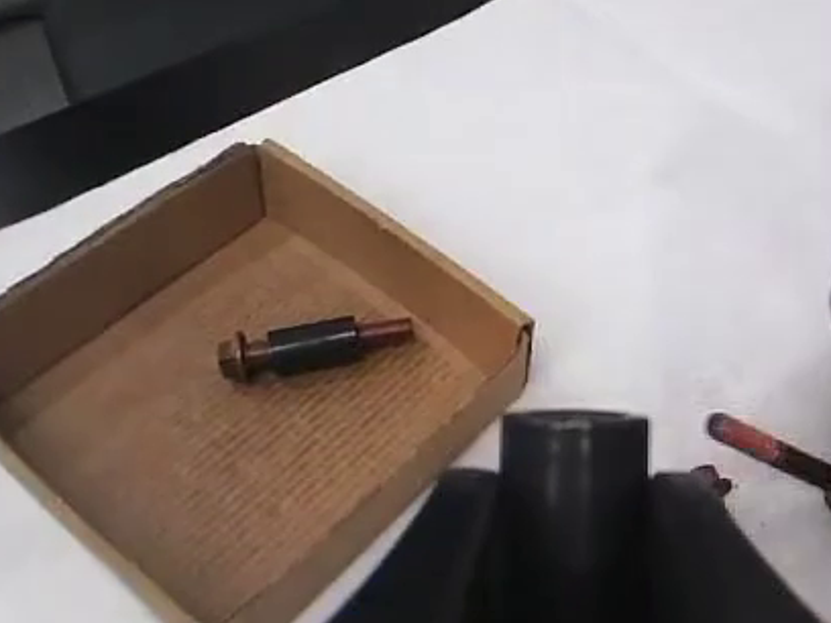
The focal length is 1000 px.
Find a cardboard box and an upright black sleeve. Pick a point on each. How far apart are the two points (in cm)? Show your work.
Cardboard box: pixel (489, 304), depth ≈ 37.1 cm
Upright black sleeve: pixel (571, 593), depth ≈ 10.4 cm
Offset across the image ≈ 3.5 cm
Depth offset = 37.1 − 10.4 = 26.7 cm
Distance = √(offset across the image² + depth offset²) = √(3.5² + 26.7²) = 26.9 cm
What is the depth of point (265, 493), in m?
0.359
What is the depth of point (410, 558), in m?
0.092
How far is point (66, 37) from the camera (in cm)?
100.1
